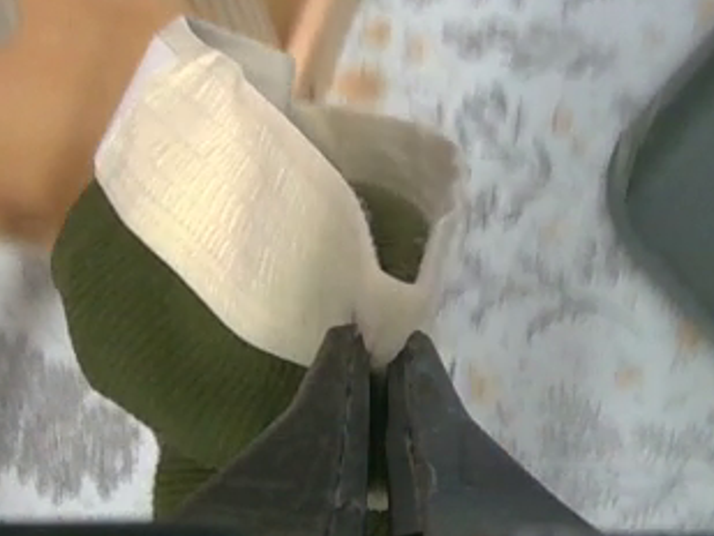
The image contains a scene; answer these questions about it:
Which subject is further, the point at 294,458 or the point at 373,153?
the point at 373,153

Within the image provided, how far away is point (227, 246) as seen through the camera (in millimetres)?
157

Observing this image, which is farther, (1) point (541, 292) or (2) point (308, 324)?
(1) point (541, 292)

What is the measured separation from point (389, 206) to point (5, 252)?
0.487 meters

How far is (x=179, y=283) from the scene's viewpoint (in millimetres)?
173

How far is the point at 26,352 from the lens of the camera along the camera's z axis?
578 mm

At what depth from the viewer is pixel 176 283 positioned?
17.4 cm

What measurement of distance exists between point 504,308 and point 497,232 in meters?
0.044

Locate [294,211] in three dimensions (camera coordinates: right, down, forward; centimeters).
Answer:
(-0.9, -0.9, 15.2)

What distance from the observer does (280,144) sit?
15.1 cm

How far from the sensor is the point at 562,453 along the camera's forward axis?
52.7 centimetres

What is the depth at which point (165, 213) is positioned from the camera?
161mm

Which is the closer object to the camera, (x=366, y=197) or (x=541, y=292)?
(x=366, y=197)

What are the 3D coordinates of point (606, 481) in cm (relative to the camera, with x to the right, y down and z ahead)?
(12.9, 11.0, 52.0)

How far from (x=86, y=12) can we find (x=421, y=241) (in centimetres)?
52.3

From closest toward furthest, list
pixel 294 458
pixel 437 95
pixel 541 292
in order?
pixel 294 458 → pixel 541 292 → pixel 437 95

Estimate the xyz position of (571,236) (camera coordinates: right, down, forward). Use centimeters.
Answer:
(12.1, -1.8, 55.9)

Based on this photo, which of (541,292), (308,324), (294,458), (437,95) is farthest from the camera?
(437,95)

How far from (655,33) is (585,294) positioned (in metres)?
0.168

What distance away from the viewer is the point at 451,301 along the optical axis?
556 mm

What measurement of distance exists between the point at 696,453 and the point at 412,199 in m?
0.410

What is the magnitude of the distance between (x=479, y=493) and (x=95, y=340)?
115 mm

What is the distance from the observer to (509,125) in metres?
0.583
